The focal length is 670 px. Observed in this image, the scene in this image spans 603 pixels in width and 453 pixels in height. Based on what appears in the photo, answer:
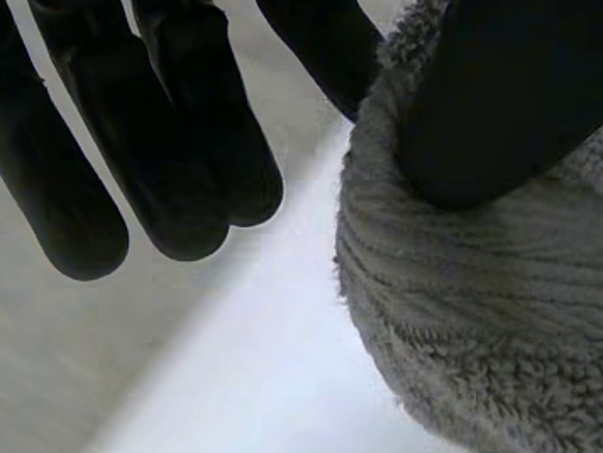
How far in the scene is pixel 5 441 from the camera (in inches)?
20.63

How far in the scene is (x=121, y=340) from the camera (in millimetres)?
564

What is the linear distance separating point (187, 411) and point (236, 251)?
0.550 ft

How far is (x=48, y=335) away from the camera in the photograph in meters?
0.537

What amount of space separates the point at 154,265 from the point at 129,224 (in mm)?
42

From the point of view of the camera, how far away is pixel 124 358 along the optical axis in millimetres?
566

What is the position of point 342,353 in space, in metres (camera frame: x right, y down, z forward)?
(0.024, 0.075, 0.388)

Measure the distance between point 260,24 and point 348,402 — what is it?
385 mm

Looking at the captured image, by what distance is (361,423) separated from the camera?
332mm

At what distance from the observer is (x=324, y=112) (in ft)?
2.122

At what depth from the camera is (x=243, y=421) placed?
0.418 m

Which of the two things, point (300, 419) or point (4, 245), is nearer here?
point (300, 419)

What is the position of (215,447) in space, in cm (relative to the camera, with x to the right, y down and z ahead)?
(-5.6, 14.3, 42.2)

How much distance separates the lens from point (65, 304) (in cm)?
54.3

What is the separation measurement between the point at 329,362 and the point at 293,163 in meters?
0.279

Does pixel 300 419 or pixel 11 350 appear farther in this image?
pixel 11 350

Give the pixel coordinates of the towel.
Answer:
[600,365]
